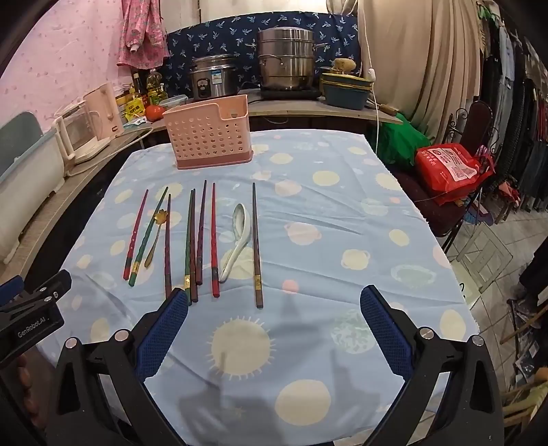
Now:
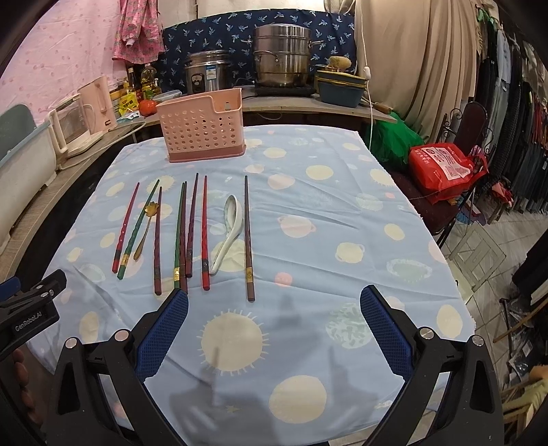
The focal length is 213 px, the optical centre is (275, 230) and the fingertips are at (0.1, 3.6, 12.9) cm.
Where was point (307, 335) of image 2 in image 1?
[312, 340]
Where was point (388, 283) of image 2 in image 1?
[392, 289]
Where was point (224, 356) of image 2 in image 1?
[230, 360]
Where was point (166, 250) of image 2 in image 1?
[177, 258]
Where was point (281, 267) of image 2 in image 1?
[288, 274]
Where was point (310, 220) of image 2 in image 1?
[315, 226]
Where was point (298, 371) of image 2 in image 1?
[303, 375]
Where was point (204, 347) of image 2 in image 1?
[214, 352]
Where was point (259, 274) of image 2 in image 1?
[267, 282]
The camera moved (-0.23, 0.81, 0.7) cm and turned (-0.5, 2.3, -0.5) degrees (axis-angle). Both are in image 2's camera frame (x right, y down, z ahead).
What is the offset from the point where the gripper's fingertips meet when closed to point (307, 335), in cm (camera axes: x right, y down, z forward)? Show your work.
Same point in image 1: (312, 340)
Lens distortion: too large to triangulate
Depth by eye ≈ 18.8 cm
Right of the camera ≈ 3.1 cm
Down from the camera ≈ 10.2 cm
Offset = (right, down, depth) - fingertips = (3.1, 10.2, 18.8) - (0.1, 3.6, 12.9) = (3.0, 6.6, 5.9) cm
If I closed now, would that point be between the fingertips? no
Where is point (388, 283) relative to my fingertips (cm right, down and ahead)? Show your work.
Same point in image 1: (392, 289)
Lens distortion: too large to triangulate
Depth by eye ≈ 22.6 cm
Right of the camera ≈ 13.6 cm
Down from the camera ≈ 6.3 cm
Offset = (right, down, depth) - fingertips = (13.6, 6.3, 22.6) - (0.1, 3.6, 12.9) = (13.5, 2.7, 9.7) cm
If I closed now, would that point be between the fingertips? no
